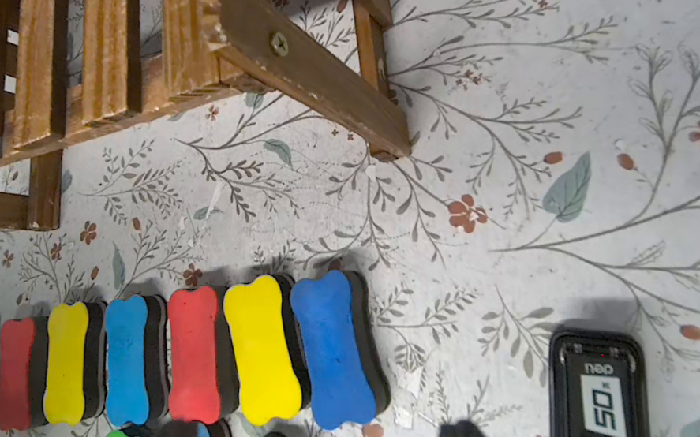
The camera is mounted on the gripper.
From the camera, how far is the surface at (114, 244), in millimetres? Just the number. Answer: 387
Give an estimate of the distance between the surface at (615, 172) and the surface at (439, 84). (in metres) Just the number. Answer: 0.098
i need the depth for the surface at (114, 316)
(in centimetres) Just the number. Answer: 35.3
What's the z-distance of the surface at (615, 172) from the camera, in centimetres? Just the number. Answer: 25.8
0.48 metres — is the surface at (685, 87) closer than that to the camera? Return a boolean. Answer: True
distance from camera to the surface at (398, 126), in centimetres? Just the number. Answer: 28.4
